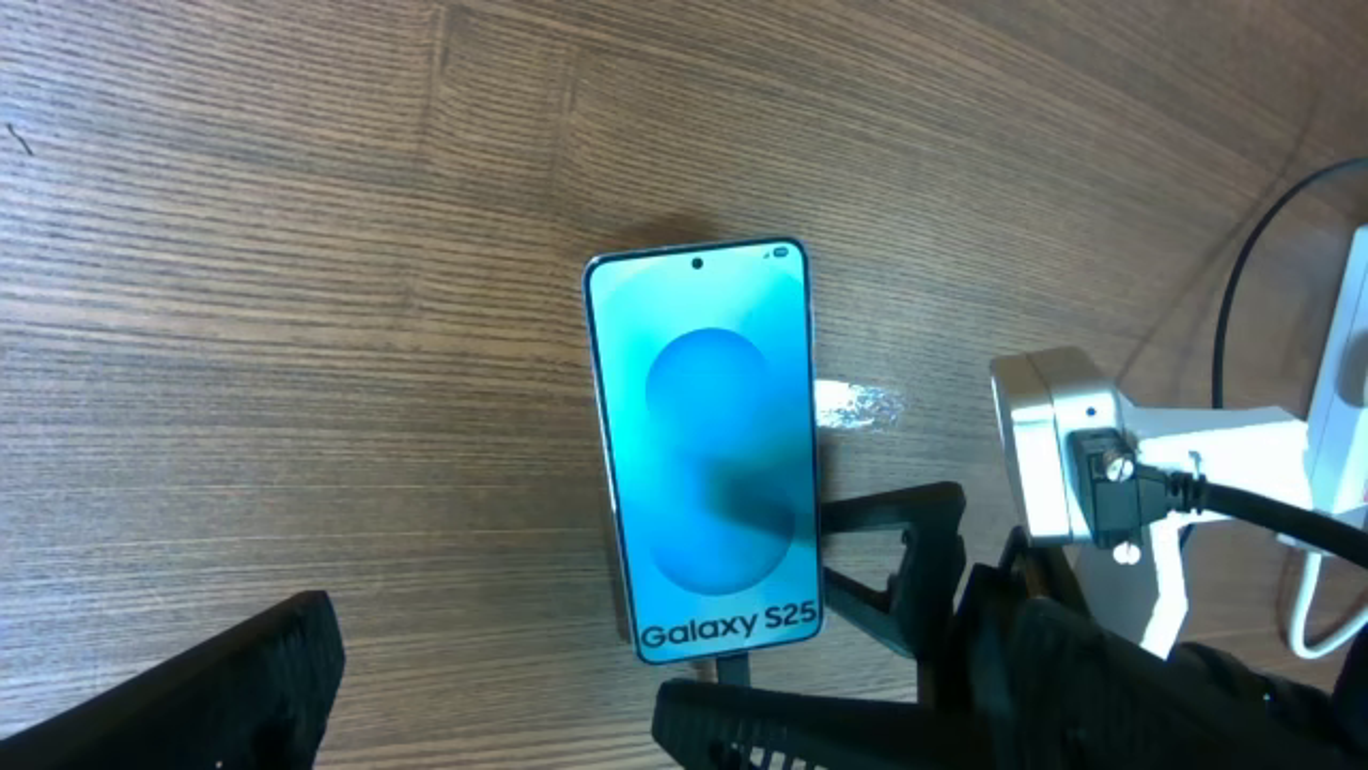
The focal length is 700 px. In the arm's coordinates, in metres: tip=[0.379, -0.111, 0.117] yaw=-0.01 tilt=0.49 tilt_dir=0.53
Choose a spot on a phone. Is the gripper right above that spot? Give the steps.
Phone: pixel (700, 311)
Going straight down, the gripper lands at: (500, 412)
Error right in the picture ~ 0.052 m
Error up in the picture ~ 0.033 m
Picture right, in the arm's axes = (cos(yaw), sin(yaw)) = (cos(-0.01), sin(-0.01)) = (1.000, -0.010)
Picture up, in the arm's axes = (-sin(yaw), cos(yaw)) = (0.010, 1.000)
Move = error right * picture right + error up * picture up = 0.052 * (1.000, -0.010) + 0.033 * (0.010, 1.000) = (0.052, 0.032) m
New position = tip + move = (0.379, -0.111) + (0.052, 0.032) = (0.431, -0.079) m
Distance to move = sqrt(0.052**2 + 0.032**2) = 0.061 m
Lined up (within 0.02 m)? 0.061 >= 0.02, so no
